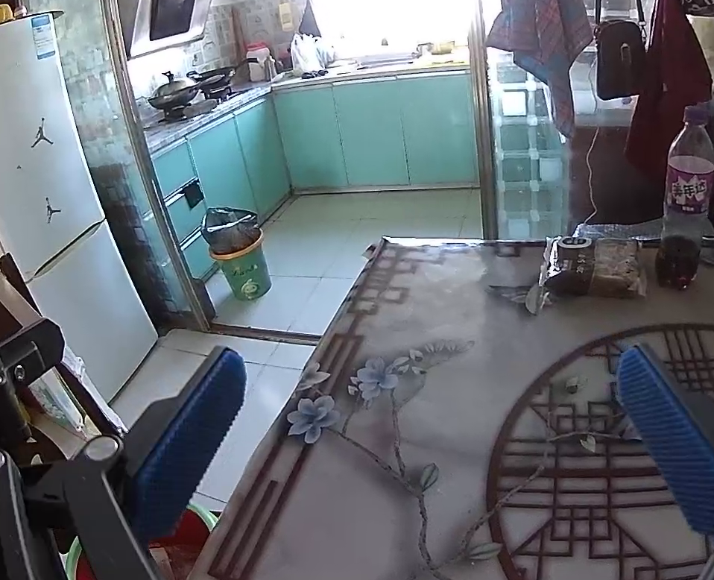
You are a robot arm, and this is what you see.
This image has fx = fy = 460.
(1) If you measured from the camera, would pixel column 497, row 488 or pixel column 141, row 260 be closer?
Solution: The nearer one is pixel column 497, row 488.
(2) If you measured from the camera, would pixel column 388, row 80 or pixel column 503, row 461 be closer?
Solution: The nearer one is pixel column 503, row 461.
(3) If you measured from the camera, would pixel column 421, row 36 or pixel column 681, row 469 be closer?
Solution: The nearer one is pixel column 681, row 469.
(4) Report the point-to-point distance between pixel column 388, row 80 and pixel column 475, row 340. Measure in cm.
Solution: The distance is about 225.7 centimeters.
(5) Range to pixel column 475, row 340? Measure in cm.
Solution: Estimated at 54.6 centimeters.
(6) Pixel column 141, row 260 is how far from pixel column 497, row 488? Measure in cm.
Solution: Estimated: 189.1 centimeters.
